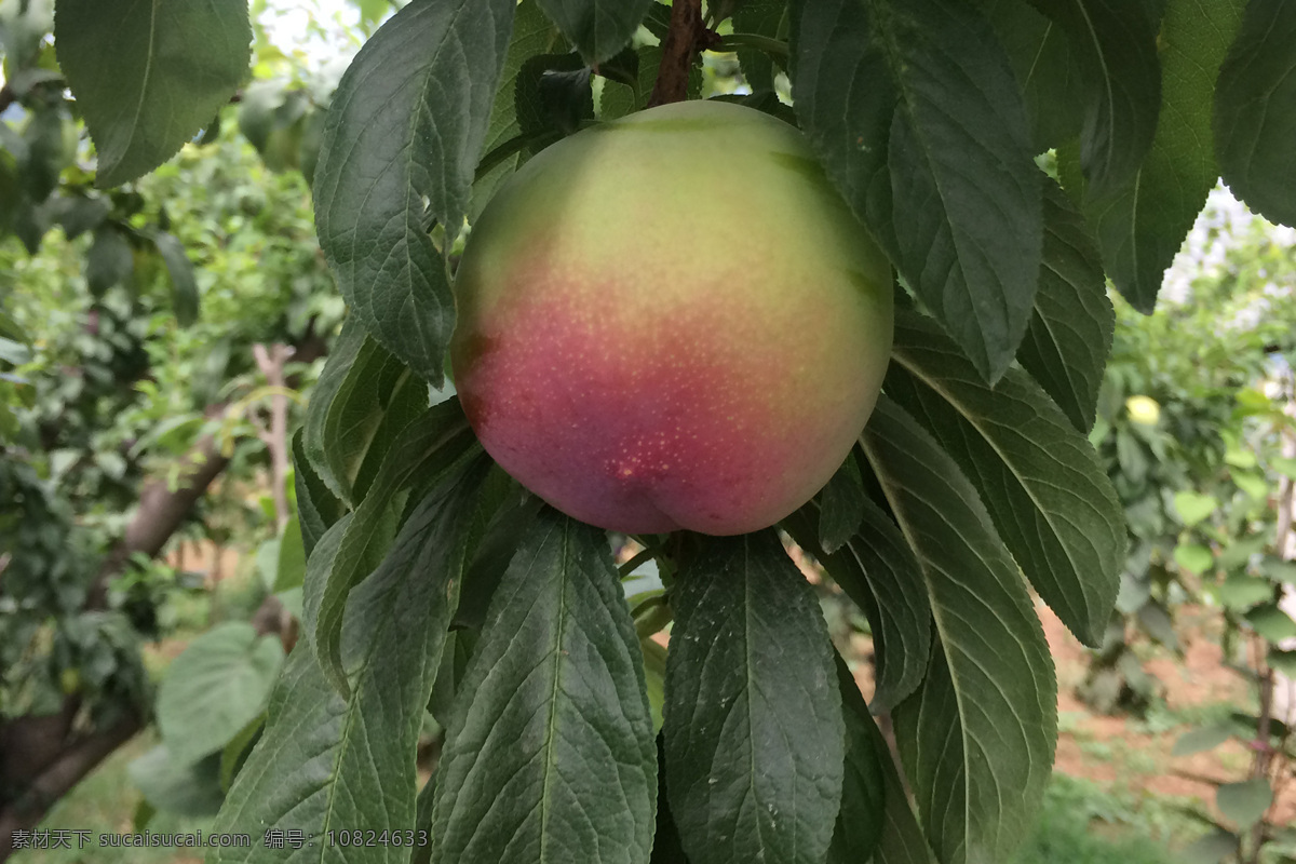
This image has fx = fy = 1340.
will need to grip the unripe plum located at (673, 323), how wide is it
Measure in inches.
2.3 in
The unripe plum located at (673, 323) — depth in inches?
6.7 in
Along the viewing direction, how far away is the dark green leaf located at (1020, 472) in inches?
8.2 in
What distance is there between the unripe plum located at (673, 323) and the dark green leaf located at (1020, 472) in inches?
2.7 in
